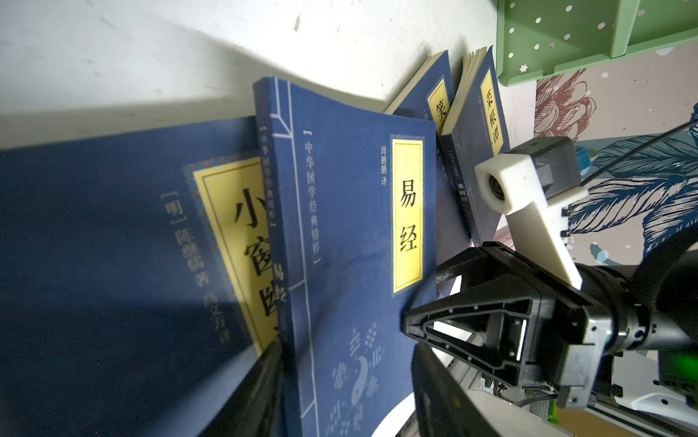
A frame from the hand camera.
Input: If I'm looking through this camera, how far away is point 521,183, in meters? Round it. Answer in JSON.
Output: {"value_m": 0.14}
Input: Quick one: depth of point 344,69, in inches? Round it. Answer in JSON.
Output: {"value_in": 6}
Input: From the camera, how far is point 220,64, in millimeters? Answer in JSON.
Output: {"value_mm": 98}
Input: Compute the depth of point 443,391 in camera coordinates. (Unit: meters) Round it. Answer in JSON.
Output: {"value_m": 0.07}
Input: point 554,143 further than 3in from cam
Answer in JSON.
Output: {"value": true}
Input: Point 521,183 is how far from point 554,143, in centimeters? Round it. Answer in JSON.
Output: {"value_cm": 3}
